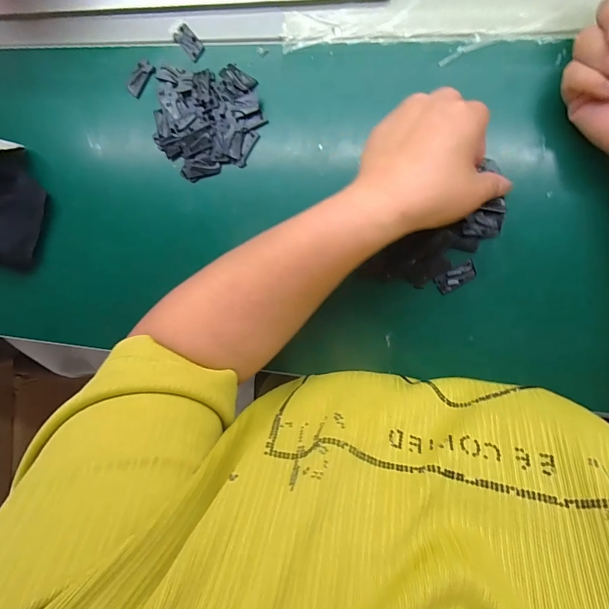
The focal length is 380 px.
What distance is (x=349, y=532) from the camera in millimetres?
174

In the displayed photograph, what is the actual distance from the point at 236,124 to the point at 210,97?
3.5cm

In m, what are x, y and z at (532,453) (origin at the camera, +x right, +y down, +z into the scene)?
(0.123, 0.080, 0.204)

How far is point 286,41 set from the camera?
0.336 meters

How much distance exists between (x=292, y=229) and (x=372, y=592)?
0.658 ft

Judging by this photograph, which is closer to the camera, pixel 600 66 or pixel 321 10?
pixel 600 66

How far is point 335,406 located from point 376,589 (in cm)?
8.8

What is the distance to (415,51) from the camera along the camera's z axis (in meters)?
0.317

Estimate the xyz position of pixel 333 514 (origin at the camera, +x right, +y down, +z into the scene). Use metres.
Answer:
(0.014, 0.097, 0.177)

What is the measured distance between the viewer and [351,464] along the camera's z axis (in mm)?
197

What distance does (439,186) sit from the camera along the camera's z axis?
0.795ft

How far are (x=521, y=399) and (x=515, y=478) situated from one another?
54 millimetres

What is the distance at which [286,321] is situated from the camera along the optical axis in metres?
0.276

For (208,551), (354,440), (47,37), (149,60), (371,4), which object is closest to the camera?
(208,551)

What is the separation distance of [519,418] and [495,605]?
0.319 ft

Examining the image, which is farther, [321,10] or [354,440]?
[321,10]

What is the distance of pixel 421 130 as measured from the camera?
245mm

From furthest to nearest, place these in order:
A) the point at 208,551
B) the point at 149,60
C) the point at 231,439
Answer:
the point at 149,60
the point at 231,439
the point at 208,551

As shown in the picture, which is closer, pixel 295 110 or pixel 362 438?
pixel 362 438

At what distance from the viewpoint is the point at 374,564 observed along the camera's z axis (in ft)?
0.550

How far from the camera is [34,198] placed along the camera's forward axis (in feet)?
1.245

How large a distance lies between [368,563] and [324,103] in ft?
1.115

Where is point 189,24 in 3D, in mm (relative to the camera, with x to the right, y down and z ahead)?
(-108, -263, 350)
